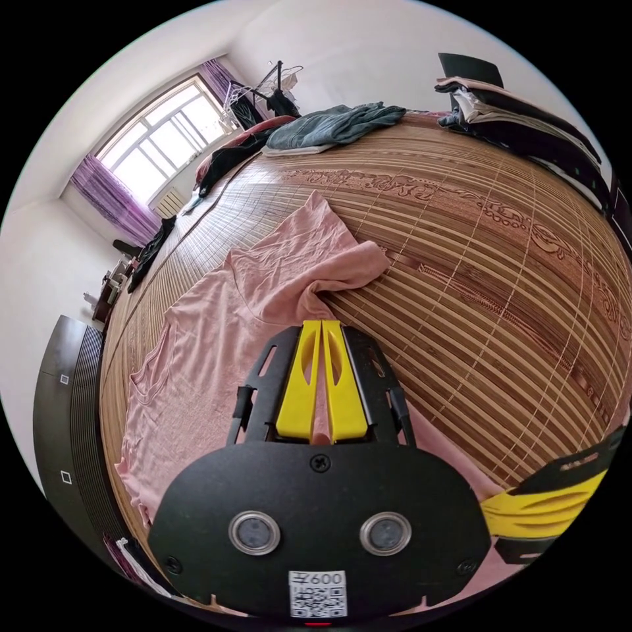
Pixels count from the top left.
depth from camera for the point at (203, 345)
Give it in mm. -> Somewhere near 307 millimeters.
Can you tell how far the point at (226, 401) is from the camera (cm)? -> The camera is 25 centimeters from the point at (226, 401).
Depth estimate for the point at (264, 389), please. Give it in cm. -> Roughly 8 centimeters from the viewpoint.
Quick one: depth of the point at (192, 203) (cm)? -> Roughly 88 centimeters from the viewpoint.
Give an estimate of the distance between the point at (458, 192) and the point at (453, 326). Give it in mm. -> I get 196 millimeters.
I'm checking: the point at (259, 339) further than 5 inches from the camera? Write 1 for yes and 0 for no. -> 1
